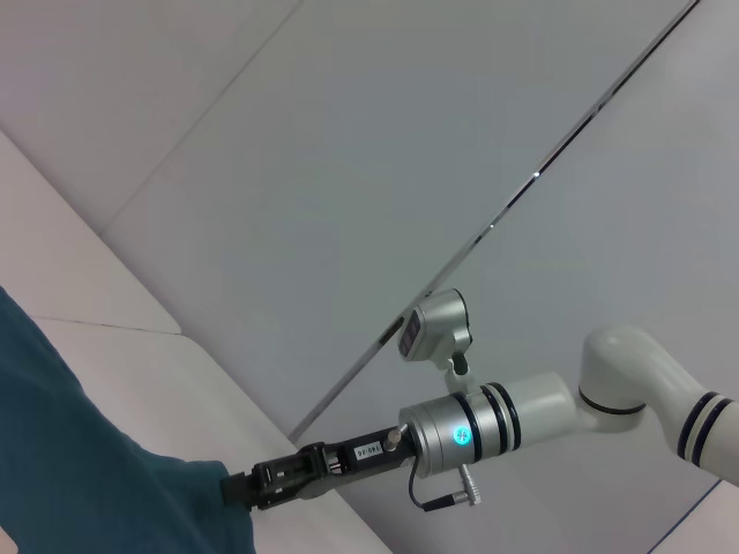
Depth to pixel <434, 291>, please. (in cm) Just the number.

85.9

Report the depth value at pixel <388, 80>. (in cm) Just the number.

89.0

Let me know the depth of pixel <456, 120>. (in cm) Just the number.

86.7

